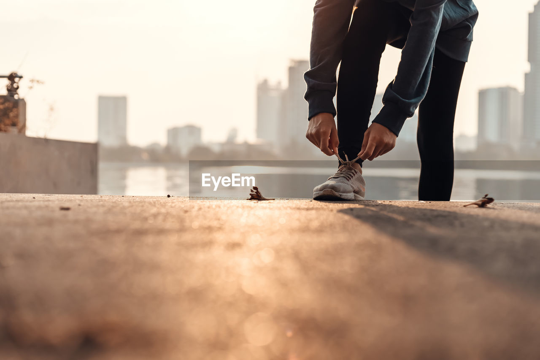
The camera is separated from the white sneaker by 1.75 m.
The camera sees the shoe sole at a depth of 1.73 m.
